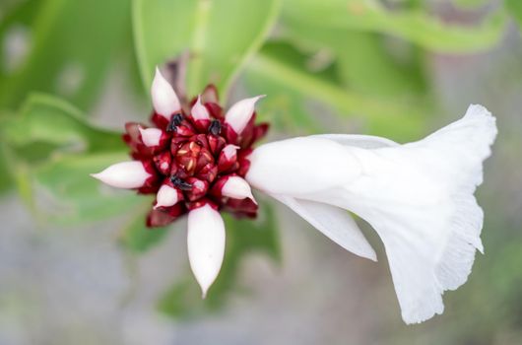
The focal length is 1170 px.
What would you say the width of the white flower tube at (x=390, y=200) is? No need to be exact. Tell me briefly. Around 7 centimeters across.
With the gripper opened to 2 centimeters, will the dark red flower center fit between the fingers? No.
I'd like to know the width of the pointed white bud at (x=205, y=244). No need to be exact. Tell me briefly. Close to 1 centimeter.
Tell me how far into the scene the white flower tube at (x=390, y=200) sits, measured from the camera. No need to be exact. Tell me briefly. It's 32 centimeters away.
